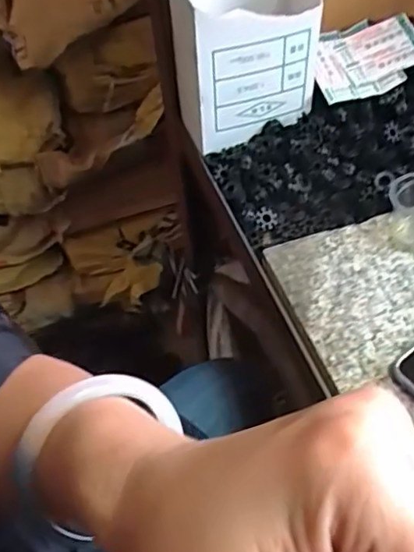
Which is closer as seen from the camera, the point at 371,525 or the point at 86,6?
the point at 371,525

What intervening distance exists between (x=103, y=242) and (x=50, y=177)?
31.0 cm

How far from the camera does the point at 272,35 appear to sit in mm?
499

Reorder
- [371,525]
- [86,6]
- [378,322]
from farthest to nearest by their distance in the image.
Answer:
1. [86,6]
2. [378,322]
3. [371,525]

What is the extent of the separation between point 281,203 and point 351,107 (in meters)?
0.125

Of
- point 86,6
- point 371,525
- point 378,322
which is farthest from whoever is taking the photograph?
point 86,6

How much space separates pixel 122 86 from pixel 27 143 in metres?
0.191

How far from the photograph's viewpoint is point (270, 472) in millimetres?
123

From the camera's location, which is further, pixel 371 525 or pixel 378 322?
pixel 378 322

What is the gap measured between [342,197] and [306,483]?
0.433 m

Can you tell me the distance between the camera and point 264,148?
556 millimetres

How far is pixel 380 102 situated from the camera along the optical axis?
1.875 ft

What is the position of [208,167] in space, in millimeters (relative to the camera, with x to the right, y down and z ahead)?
(3, -102, 561)

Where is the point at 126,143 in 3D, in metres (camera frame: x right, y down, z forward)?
(-0.147, -0.244, 1.118)

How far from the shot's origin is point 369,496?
112mm

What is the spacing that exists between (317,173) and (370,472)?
0.453 m

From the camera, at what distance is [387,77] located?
57.4 cm

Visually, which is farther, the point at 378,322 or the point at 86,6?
the point at 86,6

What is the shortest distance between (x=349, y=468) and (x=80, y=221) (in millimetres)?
1171

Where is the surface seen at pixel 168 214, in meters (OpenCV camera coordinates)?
(-0.086, -0.139, 1.353)

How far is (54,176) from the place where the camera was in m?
1.065

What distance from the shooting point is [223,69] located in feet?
1.671

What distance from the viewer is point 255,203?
1.716 ft
